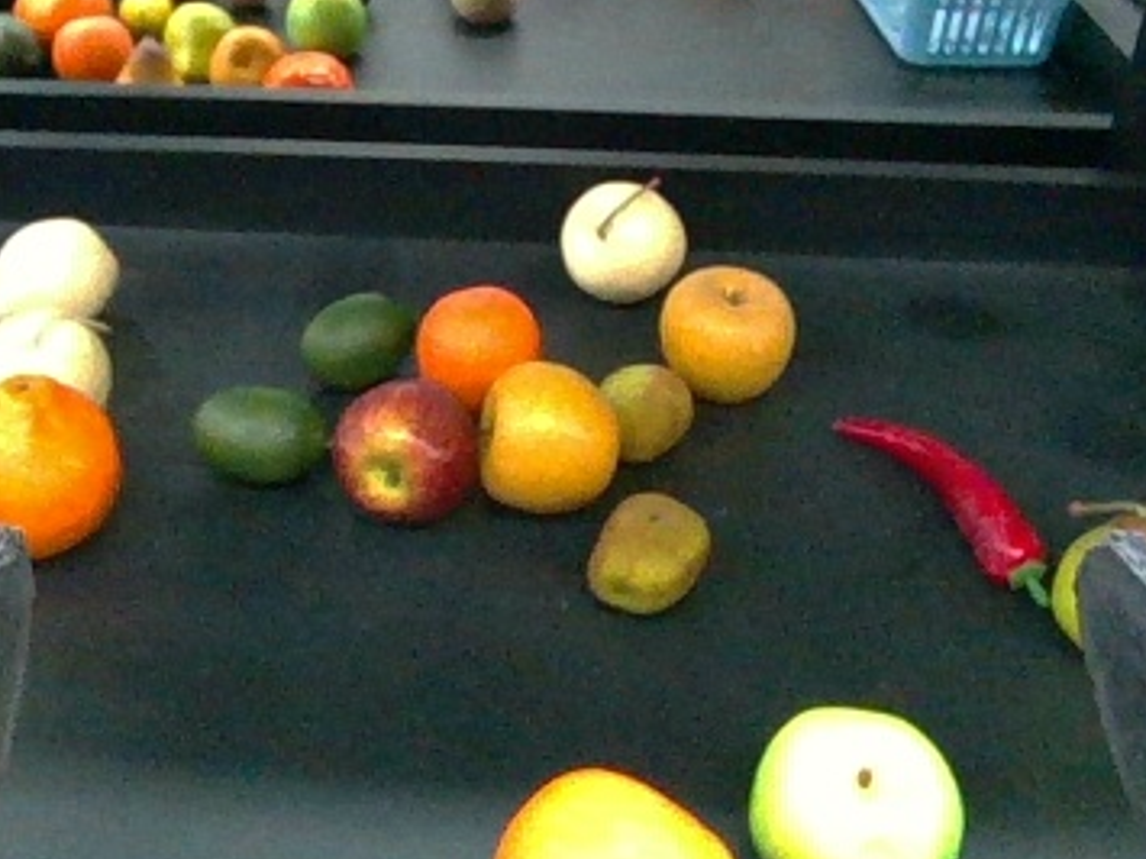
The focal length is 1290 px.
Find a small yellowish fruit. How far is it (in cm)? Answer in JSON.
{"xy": [640, 408], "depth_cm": 77.8}
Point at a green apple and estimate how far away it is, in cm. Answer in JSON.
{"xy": [860, 808], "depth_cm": 50.2}
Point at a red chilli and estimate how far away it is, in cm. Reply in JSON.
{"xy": [950, 489], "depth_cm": 73.7}
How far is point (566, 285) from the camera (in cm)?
97.4
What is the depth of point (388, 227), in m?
1.035
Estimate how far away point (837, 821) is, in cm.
50.3
